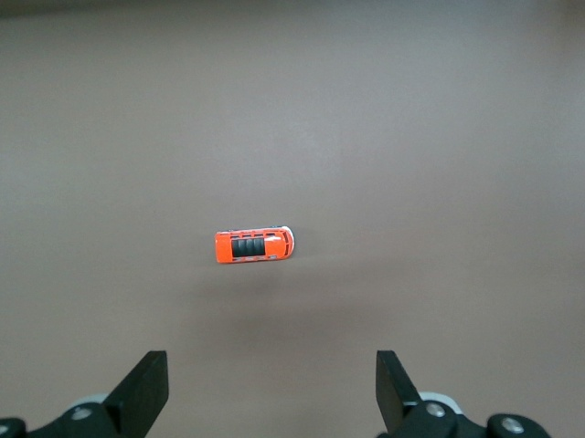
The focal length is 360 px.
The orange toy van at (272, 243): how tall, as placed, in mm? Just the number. 43
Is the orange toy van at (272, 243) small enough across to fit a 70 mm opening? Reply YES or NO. YES
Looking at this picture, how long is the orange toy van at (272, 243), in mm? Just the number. 118
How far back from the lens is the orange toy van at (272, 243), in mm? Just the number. 543
